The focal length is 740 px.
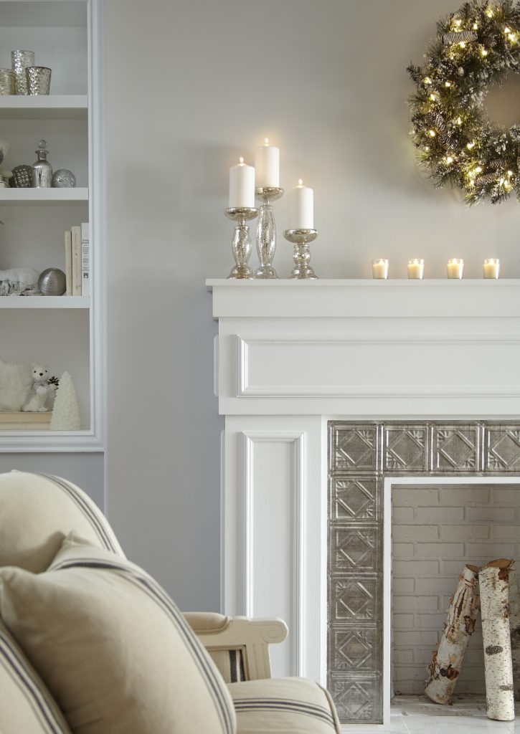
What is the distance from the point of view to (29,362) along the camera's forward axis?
269 cm

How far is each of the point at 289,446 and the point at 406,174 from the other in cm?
101

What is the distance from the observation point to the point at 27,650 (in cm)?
87

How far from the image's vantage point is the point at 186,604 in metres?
2.48

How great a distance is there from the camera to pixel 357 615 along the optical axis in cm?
227

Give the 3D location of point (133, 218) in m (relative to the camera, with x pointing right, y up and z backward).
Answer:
(-0.43, 0.51, -2.50)

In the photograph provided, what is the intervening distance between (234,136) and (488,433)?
50.5 inches

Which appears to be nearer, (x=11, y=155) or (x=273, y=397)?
(x=273, y=397)

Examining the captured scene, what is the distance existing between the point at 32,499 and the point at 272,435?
1.07 metres

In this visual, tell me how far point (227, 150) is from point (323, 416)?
3.17ft

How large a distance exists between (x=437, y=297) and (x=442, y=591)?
1074 millimetres

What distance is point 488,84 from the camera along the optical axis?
245cm

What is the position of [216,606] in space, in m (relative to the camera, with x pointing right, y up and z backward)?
(-0.15, -0.81, -2.48)

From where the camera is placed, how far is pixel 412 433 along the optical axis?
226 cm

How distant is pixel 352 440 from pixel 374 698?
797 millimetres

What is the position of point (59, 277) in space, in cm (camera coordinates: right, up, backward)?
(-71, 32, -260)

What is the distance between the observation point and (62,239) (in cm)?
271

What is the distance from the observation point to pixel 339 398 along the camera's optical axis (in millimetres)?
2229

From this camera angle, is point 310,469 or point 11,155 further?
point 11,155

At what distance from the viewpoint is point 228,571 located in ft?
7.34
